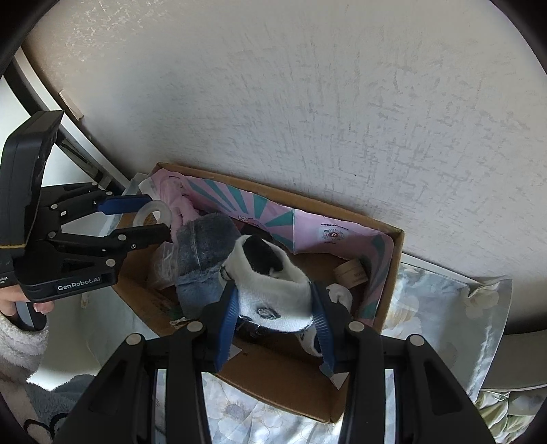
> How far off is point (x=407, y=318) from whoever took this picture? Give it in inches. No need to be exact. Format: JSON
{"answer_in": 8}
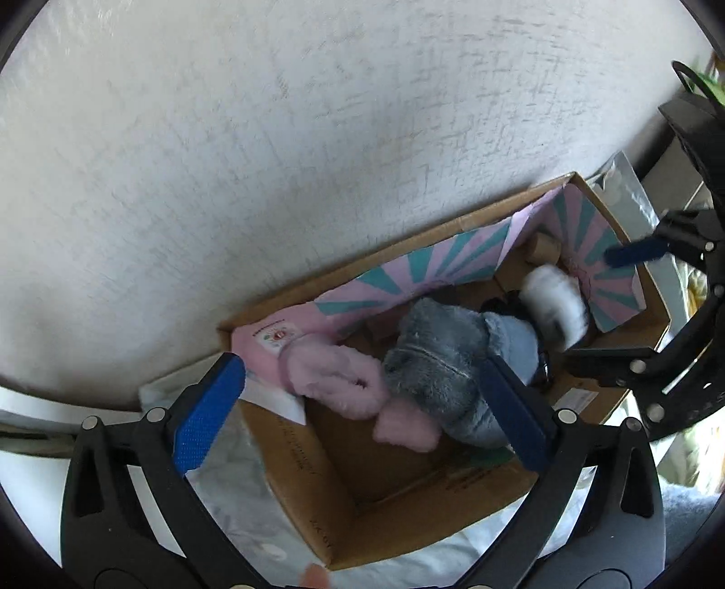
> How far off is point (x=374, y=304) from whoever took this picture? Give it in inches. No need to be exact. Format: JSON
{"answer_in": 8}
